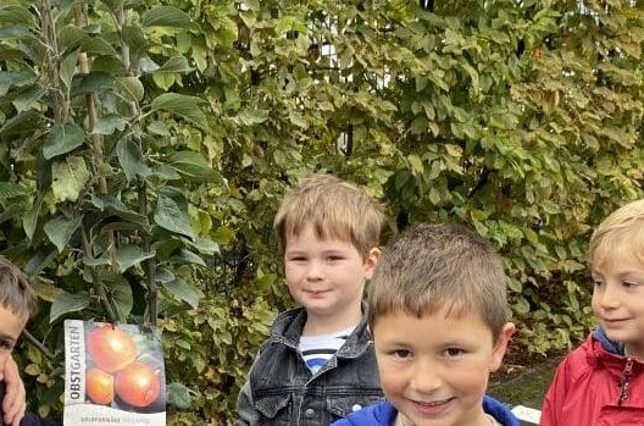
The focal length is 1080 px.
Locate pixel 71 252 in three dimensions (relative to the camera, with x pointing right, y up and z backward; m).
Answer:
(-0.66, -0.10, -2.79)

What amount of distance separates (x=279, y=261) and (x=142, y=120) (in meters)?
1.72

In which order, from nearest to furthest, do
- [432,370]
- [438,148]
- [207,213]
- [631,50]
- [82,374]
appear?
[432,370]
[82,374]
[207,213]
[438,148]
[631,50]

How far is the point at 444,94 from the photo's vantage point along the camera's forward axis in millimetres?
4988

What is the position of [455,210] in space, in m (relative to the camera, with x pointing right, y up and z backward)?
(0.64, 0.01, -5.31)

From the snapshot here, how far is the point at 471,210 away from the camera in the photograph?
544 centimetres

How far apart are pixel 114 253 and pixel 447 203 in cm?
289

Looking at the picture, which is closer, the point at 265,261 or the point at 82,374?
the point at 82,374

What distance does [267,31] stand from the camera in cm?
406

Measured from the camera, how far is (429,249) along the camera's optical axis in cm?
183

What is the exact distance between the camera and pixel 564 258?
6.08m

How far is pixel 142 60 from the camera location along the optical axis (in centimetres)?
264

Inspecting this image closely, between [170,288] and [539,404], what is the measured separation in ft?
10.7

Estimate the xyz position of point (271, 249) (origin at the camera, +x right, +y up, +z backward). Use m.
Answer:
(-0.20, -0.14, -4.27)

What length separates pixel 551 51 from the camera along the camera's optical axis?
589 cm

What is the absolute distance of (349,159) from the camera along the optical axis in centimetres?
467

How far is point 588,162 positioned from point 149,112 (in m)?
4.16

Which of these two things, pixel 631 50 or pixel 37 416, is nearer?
pixel 37 416

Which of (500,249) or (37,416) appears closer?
(37,416)

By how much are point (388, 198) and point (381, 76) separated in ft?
2.04

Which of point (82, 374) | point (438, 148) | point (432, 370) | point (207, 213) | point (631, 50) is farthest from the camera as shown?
point (631, 50)

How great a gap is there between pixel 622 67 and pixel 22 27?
4682mm

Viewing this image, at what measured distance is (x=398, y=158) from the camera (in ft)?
16.0
